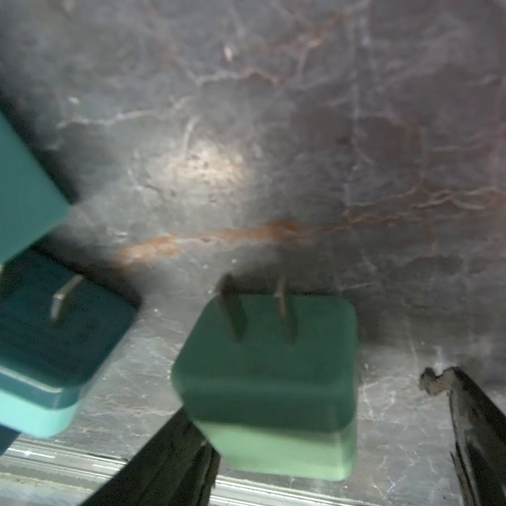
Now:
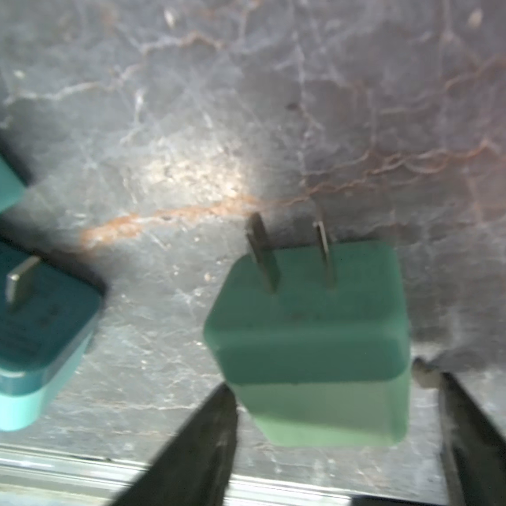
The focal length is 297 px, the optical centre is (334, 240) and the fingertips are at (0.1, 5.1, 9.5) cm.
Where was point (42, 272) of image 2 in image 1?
[81, 287]
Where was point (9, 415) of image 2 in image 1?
[44, 425]
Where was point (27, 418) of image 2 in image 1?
[59, 427]
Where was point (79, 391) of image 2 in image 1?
[103, 395]
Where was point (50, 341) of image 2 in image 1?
[88, 357]
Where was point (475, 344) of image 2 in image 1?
[505, 373]
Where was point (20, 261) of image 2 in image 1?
[64, 279]
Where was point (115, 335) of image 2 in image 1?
[143, 345]
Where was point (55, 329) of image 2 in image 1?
[92, 345]
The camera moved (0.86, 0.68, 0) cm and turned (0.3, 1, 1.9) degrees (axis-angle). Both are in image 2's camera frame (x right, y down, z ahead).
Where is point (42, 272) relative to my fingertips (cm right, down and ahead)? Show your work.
Match in image 1: (81, 287)
Lens distortion: small
Corrected for the turn = (81, 287) rotated by (-0.3, -1, -1.9) degrees = (73, 298)
Disparity in x = 73 − 42 = 31 px
Pixels from centre = 73 − 334 = -261 px
Depth = (focal length × move right − pixels from centre × move ahead) ÷ disparity = (297 × 0.86 − (-261) × 0) ÷ 31 = (255.42 − 0) ÷ 31 = 255.42 ÷ 31 = 8.2 cm
Right of the camera = (x − centre x) × depth ÷ focal length = (42 − 334) × 8.2 ÷ 297 = -8.1 cm
Down from the camera = (y − centre y) × depth ÷ focal length = (272 − 240) × 8.2 ÷ 297 = 0.9 cm
From the fingertips = (right, down, depth) − fingertips = (-8.1, 0.9, 8.2) − (0.1, 5.1, 9.5) = (-8.2, -4.2, -1.3) cm
Between the fingers? no
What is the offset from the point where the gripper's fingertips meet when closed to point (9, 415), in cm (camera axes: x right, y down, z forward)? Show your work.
Match in image 1: (44, 425)
Lens distortion: small
Corrected for the turn = (44, 425) rotated by (-0.3, -1, -1.9) degrees = (39, 440)
Disparity in x = 39 − 9 = 30 px
Pixels from centre = 39 − 334 = -295 px
Depth = (focal length × move right − pixels from centre × move ahead) ÷ disparity = (297 × 0.86 − (-295) × 0) ÷ 30 = (255.42 − 0) ÷ 30 = 255.42 ÷ 30 = 8.5 cm
Right of the camera ≈ -9.3 cm
Down from the camera ≈ 4.7 cm
From the fingertips = (right, down, depth) − fingertips = (-9.3, 4.7, 8.5) − (0.1, 5.1, 9.5) = (-9.4, -0.4, -1.0) cm
Between the fingers? no
